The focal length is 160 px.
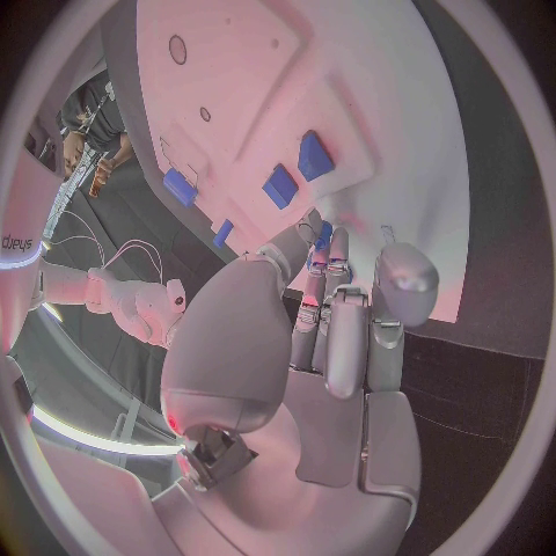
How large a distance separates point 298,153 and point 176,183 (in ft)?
0.829

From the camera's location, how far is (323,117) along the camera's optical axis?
6.8cm

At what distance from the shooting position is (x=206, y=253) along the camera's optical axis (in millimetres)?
1281

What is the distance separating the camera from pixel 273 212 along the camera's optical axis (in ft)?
0.576

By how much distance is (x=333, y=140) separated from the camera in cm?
7.6

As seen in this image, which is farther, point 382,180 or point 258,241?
point 258,241

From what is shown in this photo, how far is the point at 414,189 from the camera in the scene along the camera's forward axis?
2.79 inches

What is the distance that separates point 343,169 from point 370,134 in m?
0.024

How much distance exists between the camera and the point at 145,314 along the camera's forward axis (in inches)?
9.62

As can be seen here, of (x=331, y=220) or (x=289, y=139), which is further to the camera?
(x=331, y=220)

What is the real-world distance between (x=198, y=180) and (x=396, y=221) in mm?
234

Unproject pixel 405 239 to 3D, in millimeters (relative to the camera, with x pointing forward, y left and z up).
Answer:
(99, -97, 25)

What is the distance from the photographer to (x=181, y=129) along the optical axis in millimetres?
137

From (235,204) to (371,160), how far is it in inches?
7.43

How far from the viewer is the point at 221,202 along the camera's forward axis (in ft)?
0.778

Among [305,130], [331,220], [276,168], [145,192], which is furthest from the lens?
[145,192]

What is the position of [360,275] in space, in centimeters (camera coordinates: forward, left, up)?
(16.4, -9.0, 0.4)

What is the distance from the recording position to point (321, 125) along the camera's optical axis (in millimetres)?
72

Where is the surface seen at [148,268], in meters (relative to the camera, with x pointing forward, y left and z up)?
(1.013, 1.072, 0.073)

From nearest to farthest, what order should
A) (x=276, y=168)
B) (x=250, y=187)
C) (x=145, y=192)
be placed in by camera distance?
(x=276, y=168) → (x=250, y=187) → (x=145, y=192)

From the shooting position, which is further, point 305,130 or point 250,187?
point 250,187

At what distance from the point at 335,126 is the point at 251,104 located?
60 millimetres

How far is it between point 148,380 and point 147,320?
1.354m
